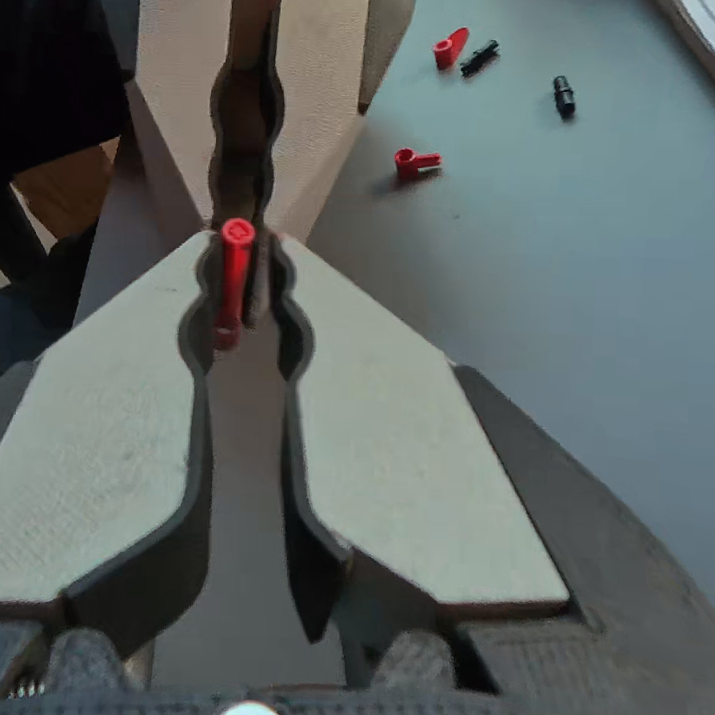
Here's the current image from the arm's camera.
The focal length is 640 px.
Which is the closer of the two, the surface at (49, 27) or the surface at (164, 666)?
surface at (164, 666)
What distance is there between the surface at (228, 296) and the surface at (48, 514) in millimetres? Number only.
84
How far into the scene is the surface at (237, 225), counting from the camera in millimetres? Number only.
146
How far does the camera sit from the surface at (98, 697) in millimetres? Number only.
52
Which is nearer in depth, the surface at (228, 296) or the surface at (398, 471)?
surface at (398, 471)
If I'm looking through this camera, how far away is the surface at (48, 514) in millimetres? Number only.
69
